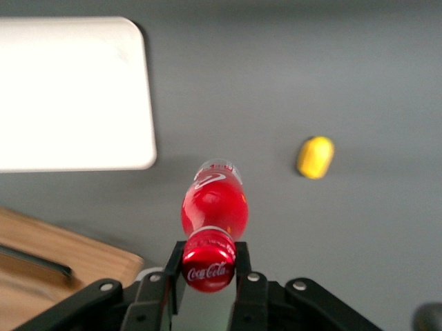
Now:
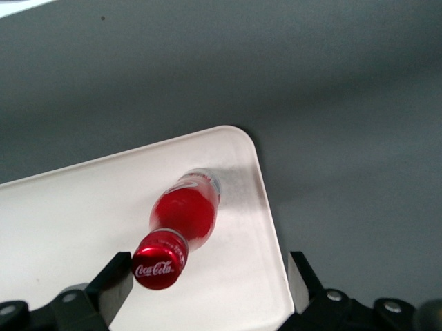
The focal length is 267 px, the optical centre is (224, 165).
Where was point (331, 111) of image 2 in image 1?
[199, 28]
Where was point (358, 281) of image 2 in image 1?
[199, 149]
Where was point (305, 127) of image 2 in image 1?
[180, 34]
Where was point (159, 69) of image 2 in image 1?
out of view
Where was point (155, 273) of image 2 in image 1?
moved
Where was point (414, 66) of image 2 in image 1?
[259, 10]
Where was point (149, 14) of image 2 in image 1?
out of view
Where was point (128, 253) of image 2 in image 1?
on the gripper
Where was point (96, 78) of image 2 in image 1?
out of view
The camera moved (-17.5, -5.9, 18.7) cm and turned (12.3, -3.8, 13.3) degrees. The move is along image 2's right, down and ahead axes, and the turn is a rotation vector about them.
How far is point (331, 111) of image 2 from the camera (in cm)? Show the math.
Match in image 1: (199, 28)
Lens distortion: small
With the camera's turn undone = (199, 28) rotated by (-12.3, 3.8, -13.3) degrees = (196, 101)
Disparity in x = 196 - 331 = -135 px
Pixels from centre = 196 - 224 = -28 px
Depth = (focal length × move right - pixels from centre × move ahead) / disparity = (267 × (-17.5) - (-28) × 18.7) / (-135) = (-4672.5 - (-523.6)) / (-135) = -4148.9 / (-135) = 30.7 cm
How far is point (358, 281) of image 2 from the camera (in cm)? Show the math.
Match in image 1: (199, 149)
Lens distortion: small
With the camera's turn undone = (199, 149) rotated by (-12.3, 3.8, -13.3) degrees = (220, 210)
Disparity in x = 220 - 358 = -138 px
Pixels from centre = 220 - 224 = -4 px
Depth = (focal length × move right - pixels from centre × move ahead) / disparity = (267 × (-17.5) - (-4) × 18.7) / (-138) = (-4672.5 - (-74.8)) / (-138) = -4597.7 / (-138) = 33.3 cm
